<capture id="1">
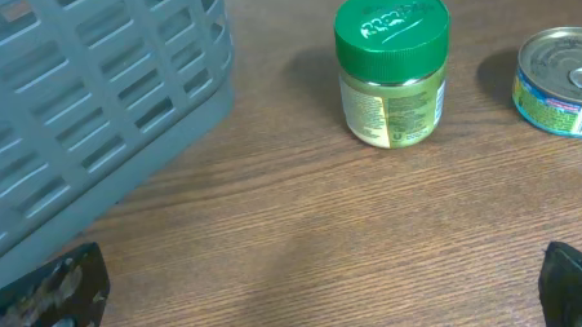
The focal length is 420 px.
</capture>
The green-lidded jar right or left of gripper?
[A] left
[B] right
B

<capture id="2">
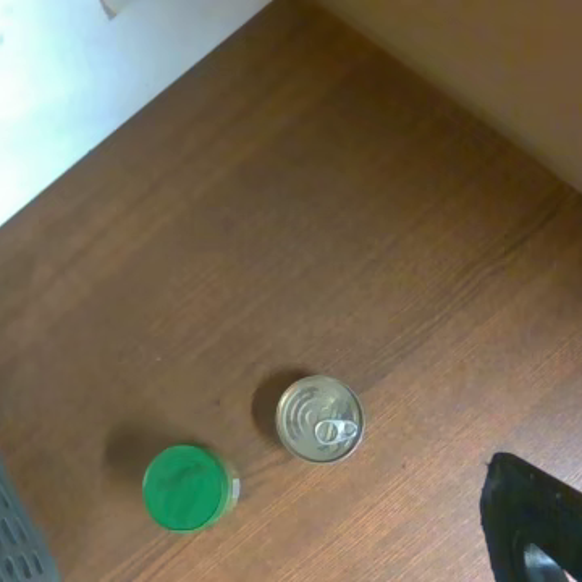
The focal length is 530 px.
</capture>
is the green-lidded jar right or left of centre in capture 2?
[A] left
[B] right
A

